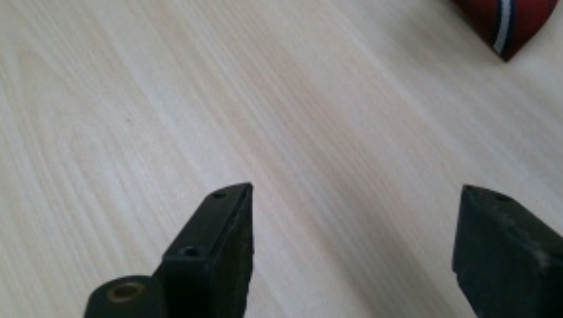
Depth-wise, how much farther is the surface at (353, 58) than the surface at (511, 170) (centimetres)?
Answer:
~2.3cm
Give me the range from the camera to the surface at (407, 276). Give it in centimetres.
Answer:
~14.0cm
Is the surface at (463, 33) less than 7.3cm away from where the picture was taken? Answer yes or no.
Answer:
no
The surface at (284, 39) is how far from the camera (centimetres)?
Answer:
~17.1cm
Is the surface at (135, 211) in excess of 7.8cm from the lens? Answer yes or no.
Answer:
yes
How long would a straight line from the surface at (284, 39) to the surface at (135, 211) be (centimetres)?
Answer:
~9.0cm
What's the range from the camera to the surface at (390, 159) (centimetres)?
Answer:
~15.1cm
